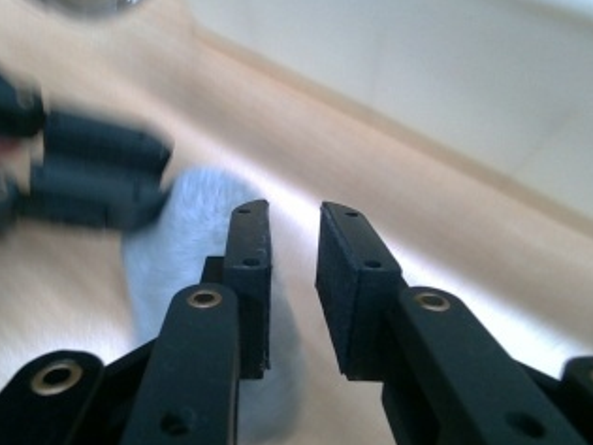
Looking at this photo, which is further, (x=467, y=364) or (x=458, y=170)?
(x=458, y=170)

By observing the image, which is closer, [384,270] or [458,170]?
[384,270]

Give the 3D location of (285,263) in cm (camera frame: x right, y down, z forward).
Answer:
(-0.4, 1.5, 15.2)

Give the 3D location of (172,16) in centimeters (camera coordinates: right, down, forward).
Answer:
(-6.5, -10.8, 20.8)

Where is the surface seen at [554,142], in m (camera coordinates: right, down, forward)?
(0.075, -0.024, 0.127)

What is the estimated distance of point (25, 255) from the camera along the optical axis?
15.6 cm

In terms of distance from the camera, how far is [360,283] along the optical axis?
0.233ft

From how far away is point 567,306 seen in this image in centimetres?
14.4

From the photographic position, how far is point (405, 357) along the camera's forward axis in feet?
0.22

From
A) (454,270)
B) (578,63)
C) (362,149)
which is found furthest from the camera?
(362,149)

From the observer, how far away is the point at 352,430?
0.425ft

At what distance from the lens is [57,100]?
0.19 m

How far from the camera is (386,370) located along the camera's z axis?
0.07 meters

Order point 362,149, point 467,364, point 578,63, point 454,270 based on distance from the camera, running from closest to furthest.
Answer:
point 467,364
point 578,63
point 454,270
point 362,149

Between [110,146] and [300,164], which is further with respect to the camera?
[300,164]

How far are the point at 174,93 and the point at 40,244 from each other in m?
0.09

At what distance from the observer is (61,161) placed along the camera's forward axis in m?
0.13

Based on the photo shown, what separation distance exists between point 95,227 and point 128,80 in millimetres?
105

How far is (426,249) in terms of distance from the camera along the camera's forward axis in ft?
0.50

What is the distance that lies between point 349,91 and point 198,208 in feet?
0.27

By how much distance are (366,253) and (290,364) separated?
72 mm

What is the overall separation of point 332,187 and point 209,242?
0.225ft

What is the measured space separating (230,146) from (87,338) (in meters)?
0.09
